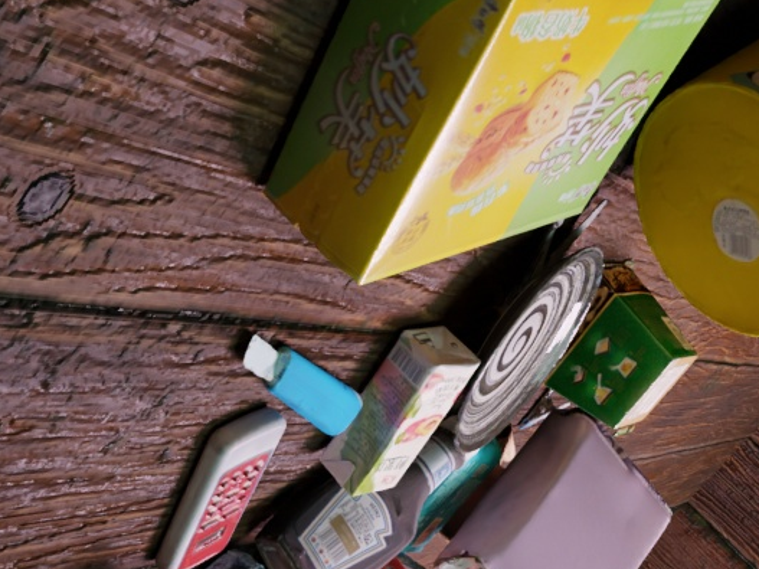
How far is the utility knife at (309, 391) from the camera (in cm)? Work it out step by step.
Edge pixels: (246, 349), (353, 420)
True size parallel to the image plane: about 7.7 cm
Size in the image = sqrt((353 - 246)^2 + (420 - 349)^2) = 128 px
Focal length: about 1320 px
Distance = focal length * true size / size in the image = 1320 * 7.7 / 128 = 79.4 cm
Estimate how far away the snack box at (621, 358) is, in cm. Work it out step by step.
Edge pixels: (631, 269), (555, 396)
True size parallel to the image plane: about 12.5 cm
Size in the image = sqrt((631 - 555)^2 + (396 - 269)^2) = 148 px
Distance = focal length * true size / size in the image = 1320 * 12.5 / 148 = 111.5 cm
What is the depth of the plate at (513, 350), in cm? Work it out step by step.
Edge pixels: (596, 247), (458, 447)
True size parallel to the image plane: about 17.9 cm
Size in the image = sqrt((596 - 458)^2 + (447 - 247)^2) = 243 px
Distance = focal length * true size / size in the image = 1320 * 17.9 / 243 = 97.2 cm
